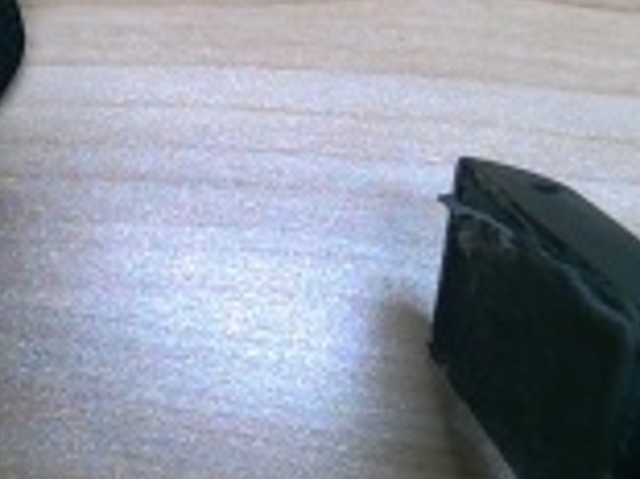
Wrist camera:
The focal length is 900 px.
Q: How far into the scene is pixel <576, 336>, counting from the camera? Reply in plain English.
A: It's roughly 80 millimetres from the lens.
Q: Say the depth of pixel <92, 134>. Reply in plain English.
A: Looks like 122 millimetres.
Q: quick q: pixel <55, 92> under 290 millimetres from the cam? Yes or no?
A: Yes.
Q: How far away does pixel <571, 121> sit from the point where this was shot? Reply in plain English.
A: 137 millimetres from the camera.
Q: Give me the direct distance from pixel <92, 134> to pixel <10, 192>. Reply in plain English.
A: Roughly 14 millimetres.
